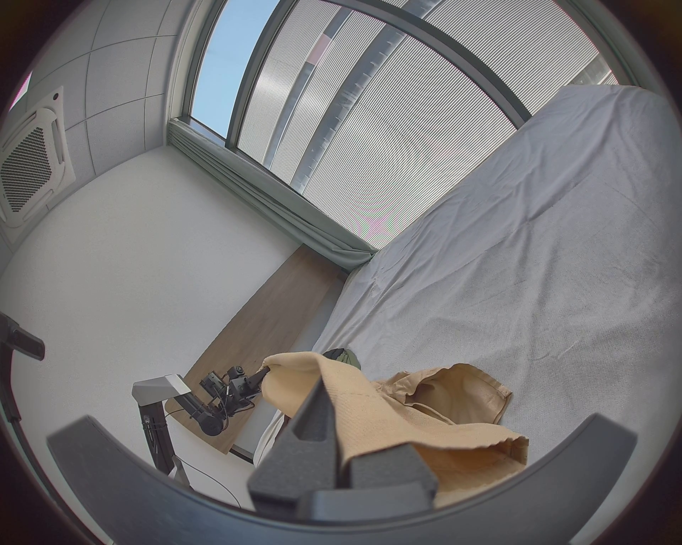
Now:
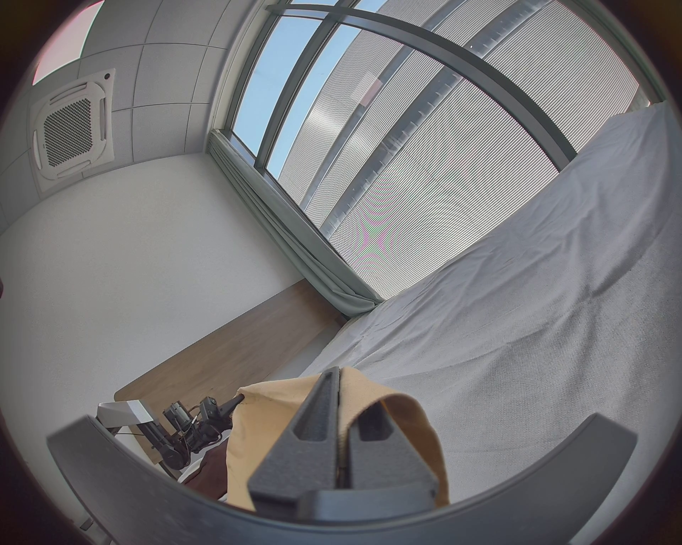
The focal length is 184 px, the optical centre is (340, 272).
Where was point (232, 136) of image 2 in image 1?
[192, 121]
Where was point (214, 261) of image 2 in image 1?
[214, 248]
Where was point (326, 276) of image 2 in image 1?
[324, 238]
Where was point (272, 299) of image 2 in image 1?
[280, 269]
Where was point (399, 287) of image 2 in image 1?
[389, 236]
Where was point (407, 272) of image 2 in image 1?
[395, 222]
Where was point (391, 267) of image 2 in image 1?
[380, 220]
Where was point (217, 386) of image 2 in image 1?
[259, 357]
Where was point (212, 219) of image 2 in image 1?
[198, 208]
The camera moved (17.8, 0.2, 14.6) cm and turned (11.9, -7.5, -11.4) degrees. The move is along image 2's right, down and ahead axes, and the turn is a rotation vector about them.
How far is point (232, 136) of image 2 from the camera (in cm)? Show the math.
Same point in image 1: (192, 121)
Lens distortion: too large to triangulate
Estimated depth ≈ 164.0 cm
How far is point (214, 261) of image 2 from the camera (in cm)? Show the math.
Same point in image 1: (214, 248)
Lens distortion: too large to triangulate
Estimated depth ≈ 114.1 cm
